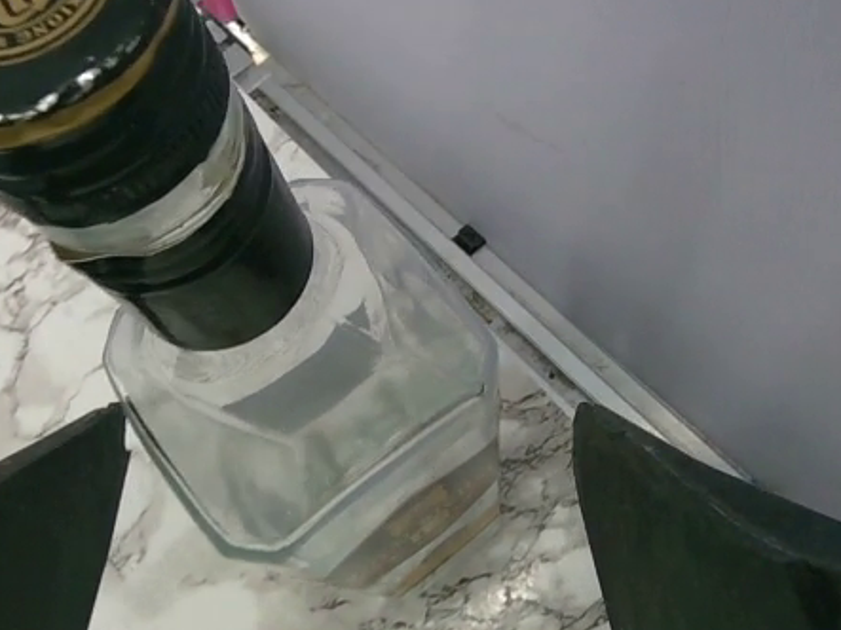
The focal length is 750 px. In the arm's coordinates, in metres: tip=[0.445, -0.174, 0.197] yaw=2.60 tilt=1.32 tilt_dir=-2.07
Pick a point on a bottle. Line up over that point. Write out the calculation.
Bottle: at (304, 376)
Spot straight below the gripper: (350, 427)
Offset right in the image ≈ 0.000 m
Offset up in the image ≈ -0.001 m
Image right, in the arm's axes = (cos(yaw), sin(yaw)) = (cos(2.60), sin(2.60)) = (-0.857, 0.516)
Image up, in the arm's axes = (-sin(yaw), cos(yaw)) = (-0.516, -0.857)
Move = offset right × image right + offset up × image up = 0.000 × (-0.857, 0.516) + (-0.001) × (-0.516, -0.857) = (0.001, 0.001) m
New position = tip + move = (0.445, -0.174) + (0.001, 0.001) = (0.446, -0.173) m
Length of the move = √(0.001² + 0.001²) = 0.001 m
Lined up before moving (within 0.02 m)? 0.001 < 0.02, so yes
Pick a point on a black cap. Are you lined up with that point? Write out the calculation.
Black cap: at (52, 50)
Spot straight below the gripper: (350, 427)
Offset right in the image ≈ -0.004 m
Offset up in the image ≈ 0.002 m
Image right, in the arm's axes = (cos(yaw), sin(yaw)) = (cos(2.60), sin(2.60)) = (-0.857, 0.516)
Image up, in the arm's axes = (-sin(yaw), cos(yaw)) = (-0.516, -0.857)
Move = offset right × image right + offset up × image up = -0.004 × (-0.857, 0.516) + 0.002 × (-0.516, -0.857) = (0.002, -0.004) m
New position = tip + move = (0.445, -0.174) + (0.002, -0.004) = (0.447, -0.178) m
Length of the move = √(0.002² + (-0.004)²) = 0.004 m
Lined up (within 0.02 m)? 0.004 < 0.02, so yes
